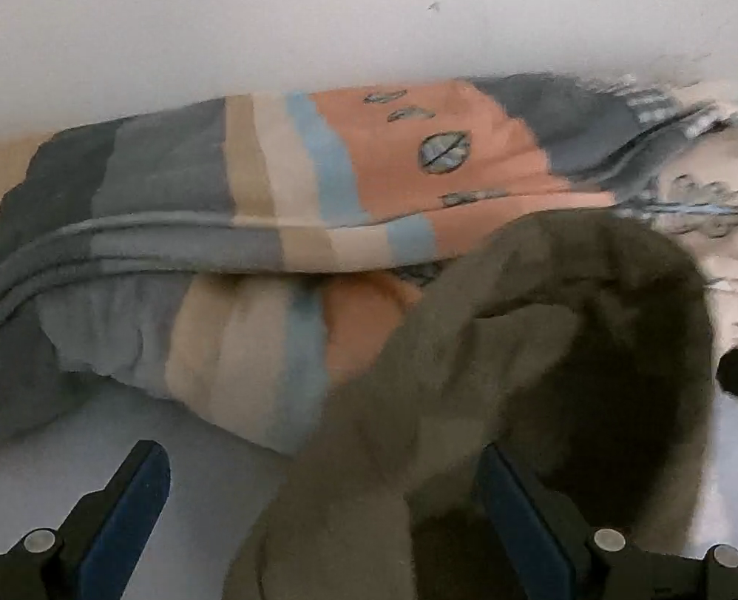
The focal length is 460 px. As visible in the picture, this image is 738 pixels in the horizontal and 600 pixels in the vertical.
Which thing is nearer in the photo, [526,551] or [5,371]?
[526,551]

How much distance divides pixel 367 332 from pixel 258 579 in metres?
0.173

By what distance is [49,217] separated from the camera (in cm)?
29.2

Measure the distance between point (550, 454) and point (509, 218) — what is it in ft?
0.596

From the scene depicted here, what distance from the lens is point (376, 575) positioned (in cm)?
12.2

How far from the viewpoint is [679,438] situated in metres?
0.180

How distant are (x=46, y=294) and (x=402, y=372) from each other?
0.233 m

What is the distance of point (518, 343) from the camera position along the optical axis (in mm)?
190

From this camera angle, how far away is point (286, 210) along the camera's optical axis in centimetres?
30.6

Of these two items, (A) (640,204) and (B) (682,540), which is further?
(A) (640,204)

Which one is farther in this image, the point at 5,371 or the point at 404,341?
the point at 5,371

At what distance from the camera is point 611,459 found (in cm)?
20.0

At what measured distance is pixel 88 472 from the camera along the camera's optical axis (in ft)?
0.910

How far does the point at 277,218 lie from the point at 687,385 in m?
0.268

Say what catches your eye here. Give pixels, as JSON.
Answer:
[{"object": "olive quilted hooded jacket", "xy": [477, 420]}]

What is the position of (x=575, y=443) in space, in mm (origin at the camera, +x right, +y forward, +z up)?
(111, 214, -74)

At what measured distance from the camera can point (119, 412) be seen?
0.317 meters

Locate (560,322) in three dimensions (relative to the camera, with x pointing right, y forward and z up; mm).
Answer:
(91, 202, -10)
